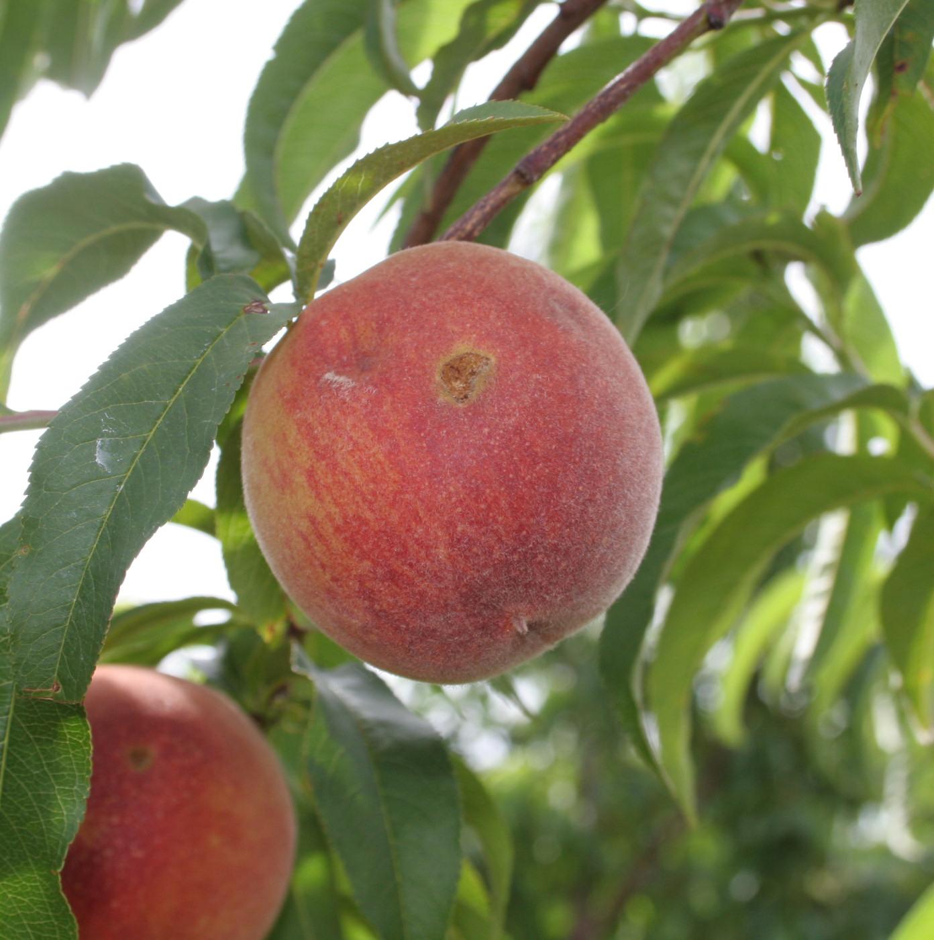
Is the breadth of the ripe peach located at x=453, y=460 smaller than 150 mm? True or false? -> True
